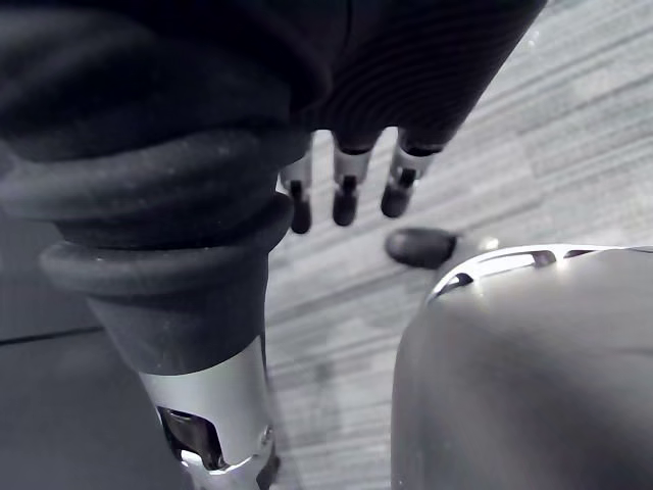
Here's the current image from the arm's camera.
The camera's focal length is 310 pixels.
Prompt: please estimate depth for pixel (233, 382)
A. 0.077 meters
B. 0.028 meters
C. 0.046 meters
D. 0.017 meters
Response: A

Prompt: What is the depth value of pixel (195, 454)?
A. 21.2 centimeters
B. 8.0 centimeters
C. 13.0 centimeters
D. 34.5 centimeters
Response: B

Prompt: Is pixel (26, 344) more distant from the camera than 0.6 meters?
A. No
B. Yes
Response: A

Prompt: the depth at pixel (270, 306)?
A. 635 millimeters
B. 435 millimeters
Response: A

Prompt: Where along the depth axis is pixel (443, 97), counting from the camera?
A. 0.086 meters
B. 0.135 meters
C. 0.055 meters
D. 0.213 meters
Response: A

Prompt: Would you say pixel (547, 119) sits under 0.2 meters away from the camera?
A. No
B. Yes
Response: A

